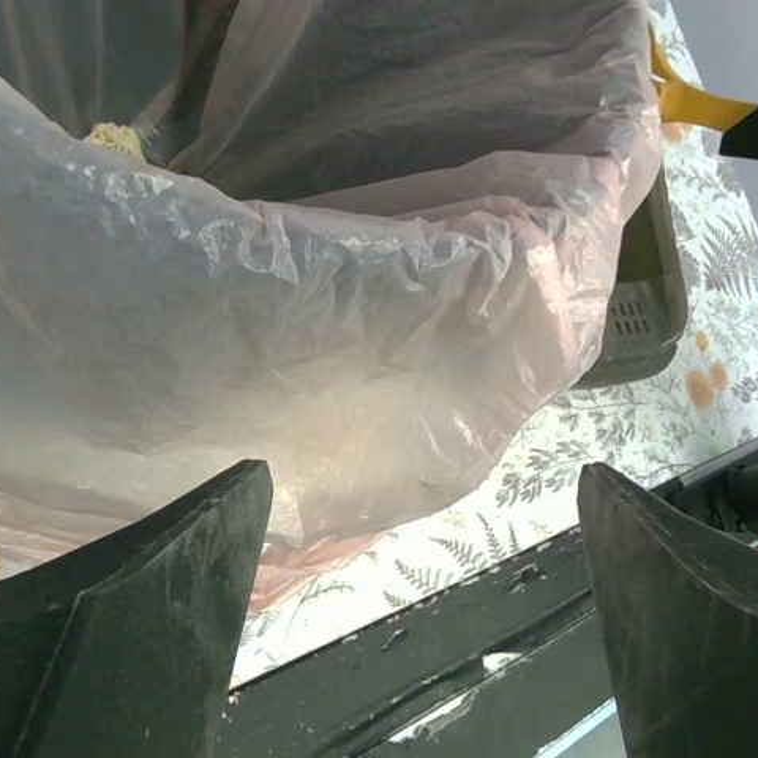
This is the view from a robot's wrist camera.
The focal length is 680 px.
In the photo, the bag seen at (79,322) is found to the left of the gripper.
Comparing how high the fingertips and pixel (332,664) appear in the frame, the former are higher.
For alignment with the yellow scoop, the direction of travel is right.
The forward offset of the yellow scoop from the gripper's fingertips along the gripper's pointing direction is 30.4cm.
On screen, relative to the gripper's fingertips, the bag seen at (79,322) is higher.
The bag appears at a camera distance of 12.0cm.
